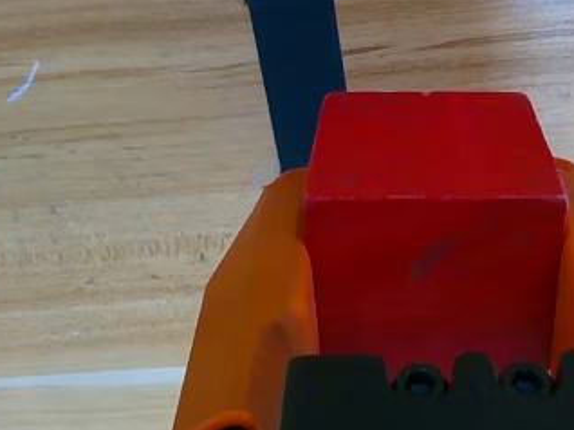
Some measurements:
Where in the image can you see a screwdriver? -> I can't tell, because I don't see any screwdriver.
Quick one: the spot at 152,367 or the spot at 369,374, which is farther out from the camera? Answer in a sentence. -> The spot at 152,367 is more distant.
how far apart the spot at 44,369 and the spot at 130,333
Tell me briefly. -> Close to 3.3 centimetres.
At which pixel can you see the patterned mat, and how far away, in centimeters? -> I can't spot any patterned mat.
